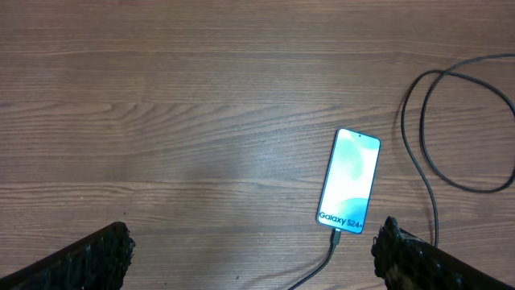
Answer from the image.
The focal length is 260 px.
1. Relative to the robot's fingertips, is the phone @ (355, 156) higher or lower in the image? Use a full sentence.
The phone @ (355, 156) is higher in the image.
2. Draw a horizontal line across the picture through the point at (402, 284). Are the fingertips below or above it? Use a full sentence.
In the picture, the fingertips are above the point at (402, 284).
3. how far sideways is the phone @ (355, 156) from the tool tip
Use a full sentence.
In the left-right direction, the phone @ (355, 156) is displaced from the claw by 15.7 centimetres right.
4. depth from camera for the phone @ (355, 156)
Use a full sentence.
The z-distance from the camera to the phone @ (355, 156) is 42.3 centimetres.
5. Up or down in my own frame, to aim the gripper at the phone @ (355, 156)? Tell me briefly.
Go down.
